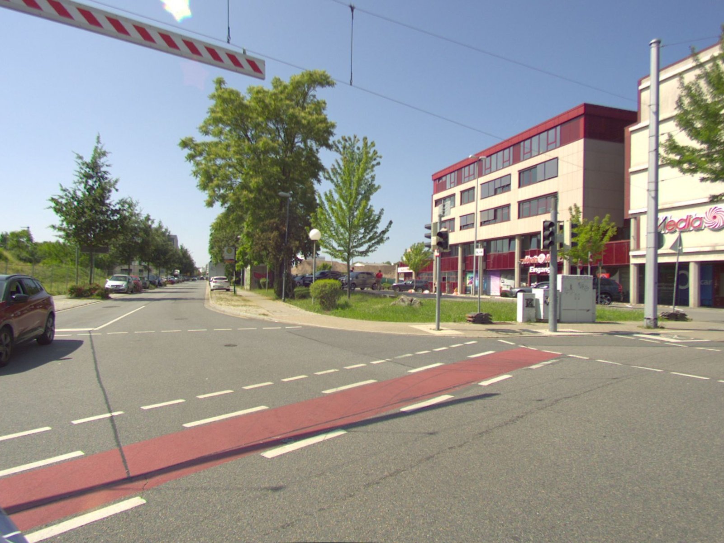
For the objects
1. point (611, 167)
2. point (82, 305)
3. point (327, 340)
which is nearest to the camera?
point (327, 340)

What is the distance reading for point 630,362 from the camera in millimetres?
8981

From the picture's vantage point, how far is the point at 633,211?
39.7 metres

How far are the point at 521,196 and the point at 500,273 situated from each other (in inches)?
422

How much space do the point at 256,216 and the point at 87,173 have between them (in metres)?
12.9

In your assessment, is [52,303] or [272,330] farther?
[272,330]

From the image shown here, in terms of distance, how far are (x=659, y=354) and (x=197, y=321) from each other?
13.3 m

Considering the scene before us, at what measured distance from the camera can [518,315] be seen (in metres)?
16.5

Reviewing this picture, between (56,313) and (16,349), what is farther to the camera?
(56,313)

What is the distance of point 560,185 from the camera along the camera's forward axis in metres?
47.4

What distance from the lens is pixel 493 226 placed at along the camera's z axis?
57.7 m

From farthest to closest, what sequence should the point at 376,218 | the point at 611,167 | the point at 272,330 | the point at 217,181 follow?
the point at 611,167, the point at 217,181, the point at 376,218, the point at 272,330

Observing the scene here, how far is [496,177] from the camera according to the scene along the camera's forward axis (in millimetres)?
57371

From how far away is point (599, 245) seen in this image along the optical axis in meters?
27.4

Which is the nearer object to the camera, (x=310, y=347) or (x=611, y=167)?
(x=310, y=347)

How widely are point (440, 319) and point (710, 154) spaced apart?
10516 millimetres

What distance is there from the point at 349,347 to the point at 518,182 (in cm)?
4861

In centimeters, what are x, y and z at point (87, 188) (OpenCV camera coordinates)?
(-1819, -533, 2880)

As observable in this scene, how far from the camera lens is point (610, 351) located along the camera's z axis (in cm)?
1025

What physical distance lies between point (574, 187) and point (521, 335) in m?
38.2

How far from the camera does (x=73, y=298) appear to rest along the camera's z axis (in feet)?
90.0

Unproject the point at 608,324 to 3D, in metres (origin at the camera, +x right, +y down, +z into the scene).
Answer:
(8.46, 1.78, 16.15)

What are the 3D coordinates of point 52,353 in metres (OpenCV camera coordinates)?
(-6.49, 1.66, 9.07)
